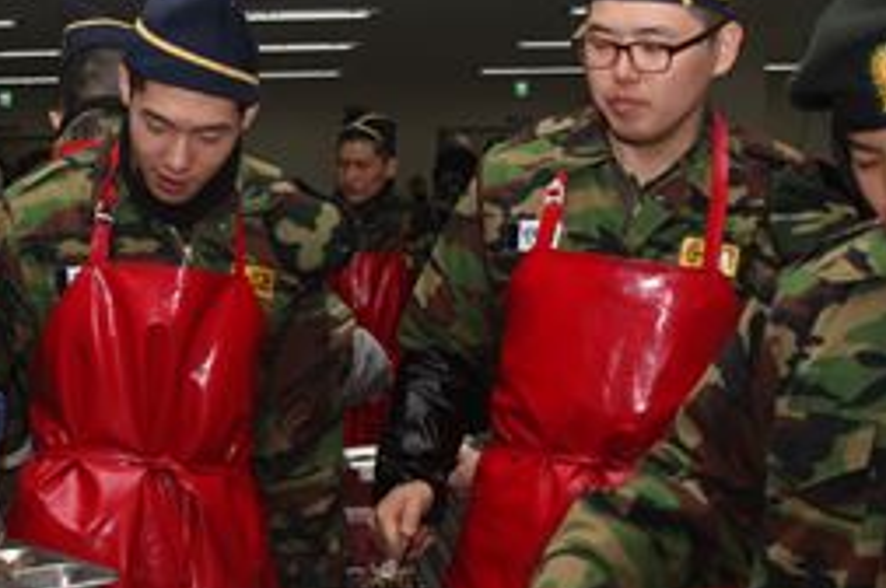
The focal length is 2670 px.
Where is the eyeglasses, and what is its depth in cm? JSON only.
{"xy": [639, 50], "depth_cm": 276.7}
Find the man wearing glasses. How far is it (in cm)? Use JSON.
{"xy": [600, 327], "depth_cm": 284.7}
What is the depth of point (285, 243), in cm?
298.2
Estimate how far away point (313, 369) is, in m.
3.055
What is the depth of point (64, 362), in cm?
297.9
